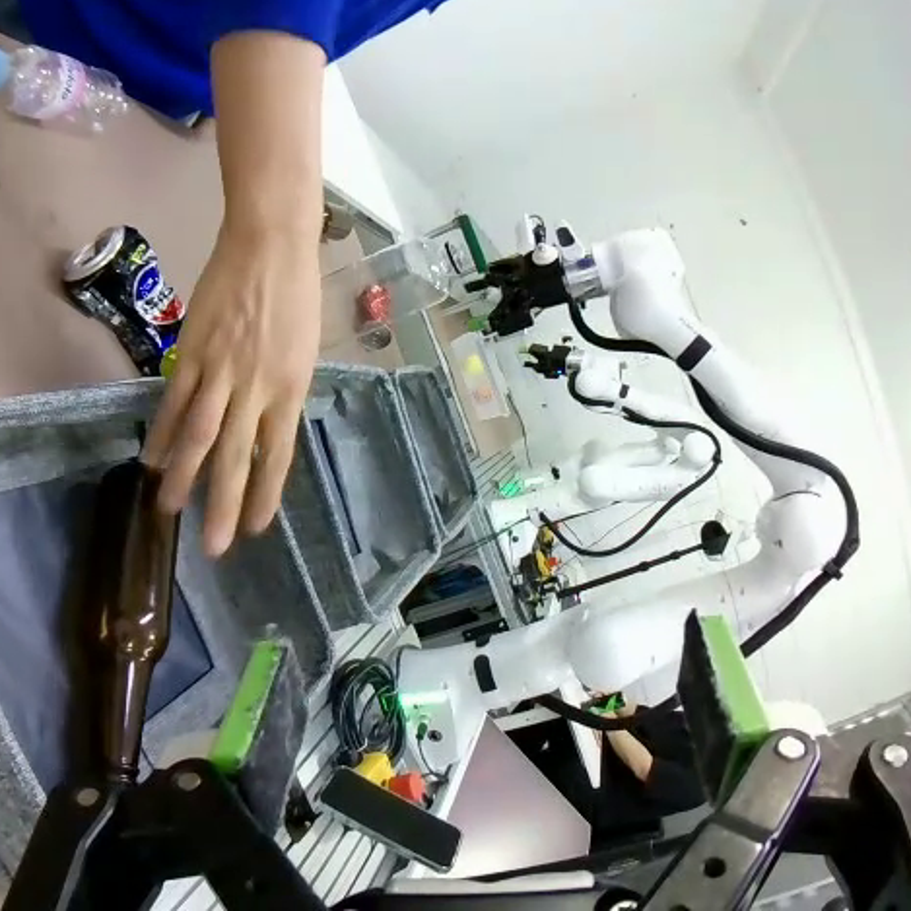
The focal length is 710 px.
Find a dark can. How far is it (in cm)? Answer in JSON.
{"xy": [113, 280], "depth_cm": 47.8}
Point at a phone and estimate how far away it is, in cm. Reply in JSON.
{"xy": [364, 805], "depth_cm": 70.3}
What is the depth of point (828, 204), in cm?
299.6
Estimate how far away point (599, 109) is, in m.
3.445
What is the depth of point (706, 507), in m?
2.990
